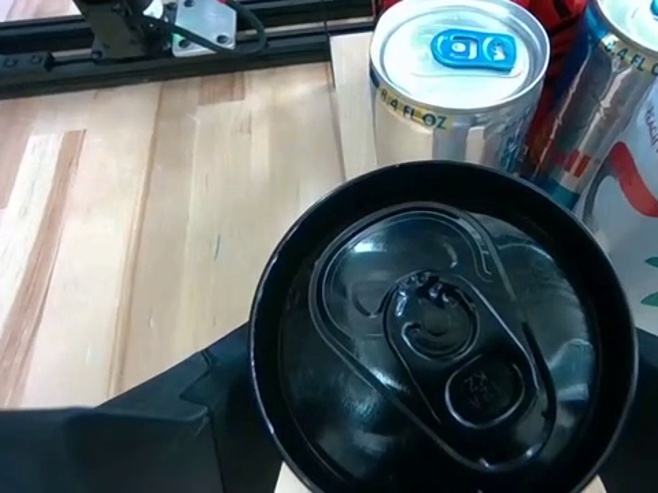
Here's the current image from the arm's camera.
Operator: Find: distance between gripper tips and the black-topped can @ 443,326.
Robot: 32 mm
